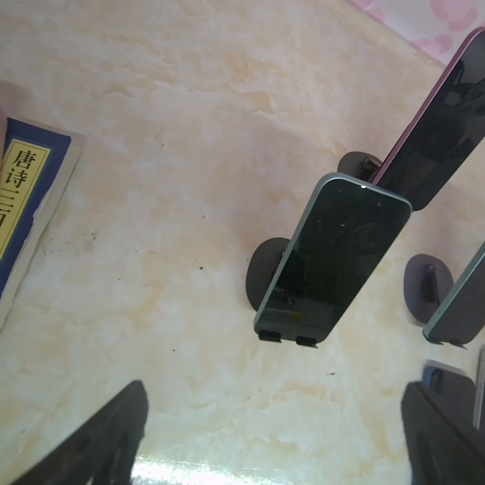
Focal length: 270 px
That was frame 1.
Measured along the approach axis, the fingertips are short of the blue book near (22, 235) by 13.2 cm.
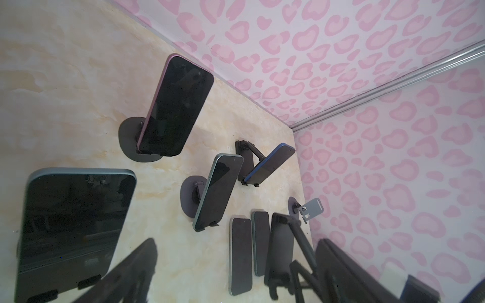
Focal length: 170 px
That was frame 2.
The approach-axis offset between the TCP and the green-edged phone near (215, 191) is 18.5 cm.
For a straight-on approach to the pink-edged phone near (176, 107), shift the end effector 8.4 cm to the left and 3.1 cm up.
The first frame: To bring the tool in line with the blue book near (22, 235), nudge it left.
